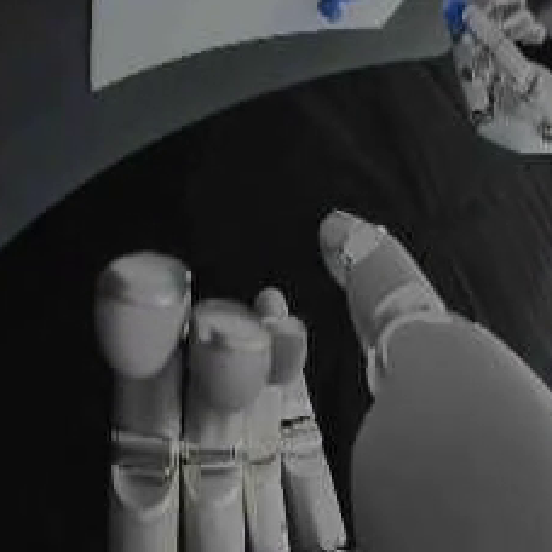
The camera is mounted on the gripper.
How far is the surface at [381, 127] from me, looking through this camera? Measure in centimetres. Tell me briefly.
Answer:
Depth: 101.6 centimeters.
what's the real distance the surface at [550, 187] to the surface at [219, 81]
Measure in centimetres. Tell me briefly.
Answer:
~247.0 centimeters
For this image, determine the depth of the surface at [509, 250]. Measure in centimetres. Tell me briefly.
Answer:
Maybe 124.8 centimeters.
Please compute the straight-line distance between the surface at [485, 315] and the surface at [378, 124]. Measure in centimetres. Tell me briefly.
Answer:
About 67.4 centimeters, straight-line.
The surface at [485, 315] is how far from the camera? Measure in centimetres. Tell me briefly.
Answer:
104.1 centimeters, roughly.
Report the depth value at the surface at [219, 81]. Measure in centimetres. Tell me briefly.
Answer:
Estimated at 33.6 centimeters.
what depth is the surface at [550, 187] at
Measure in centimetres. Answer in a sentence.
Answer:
It's 178.6 centimeters away.
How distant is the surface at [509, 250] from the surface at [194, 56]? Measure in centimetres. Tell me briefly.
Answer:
About 148.0 centimeters.
